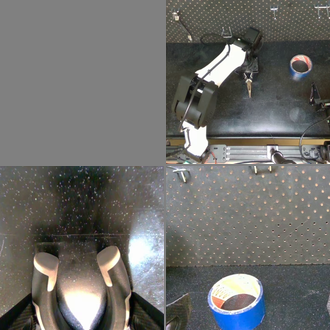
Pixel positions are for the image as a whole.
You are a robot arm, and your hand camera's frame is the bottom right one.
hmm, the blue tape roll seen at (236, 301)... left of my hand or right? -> left
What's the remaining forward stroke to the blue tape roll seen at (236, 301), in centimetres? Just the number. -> 13.2
